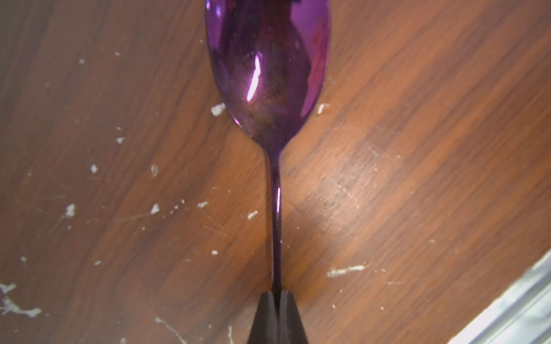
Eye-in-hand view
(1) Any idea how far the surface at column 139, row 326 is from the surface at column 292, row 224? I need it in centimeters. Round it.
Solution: 9 centimeters
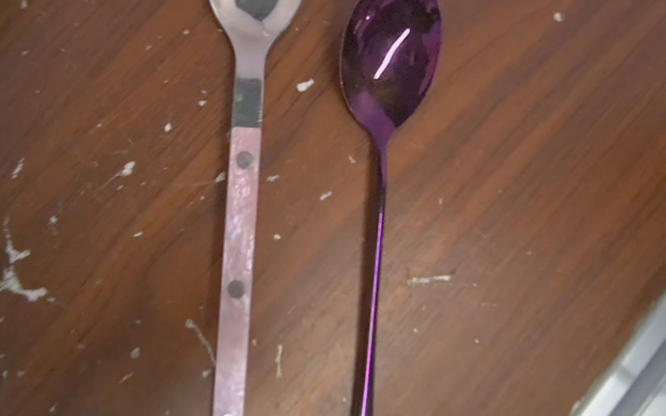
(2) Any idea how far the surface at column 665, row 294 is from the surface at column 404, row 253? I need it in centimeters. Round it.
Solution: 12 centimeters
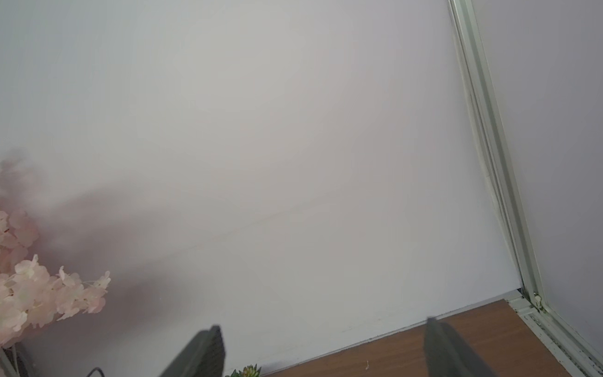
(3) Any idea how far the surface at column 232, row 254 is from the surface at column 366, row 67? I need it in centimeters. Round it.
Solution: 45 centimeters
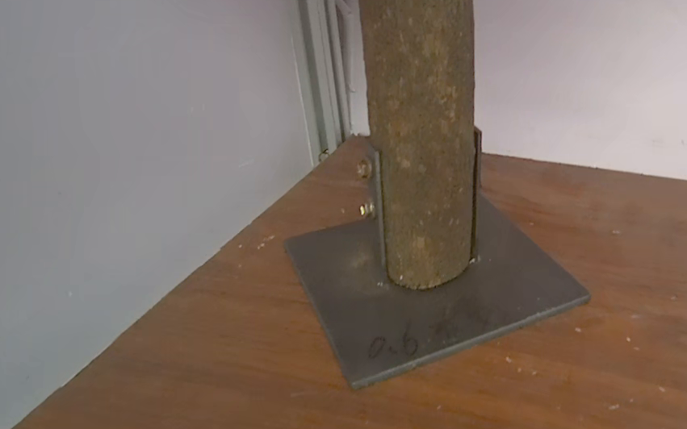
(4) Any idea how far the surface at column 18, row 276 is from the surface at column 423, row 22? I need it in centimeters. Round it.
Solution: 25 centimeters
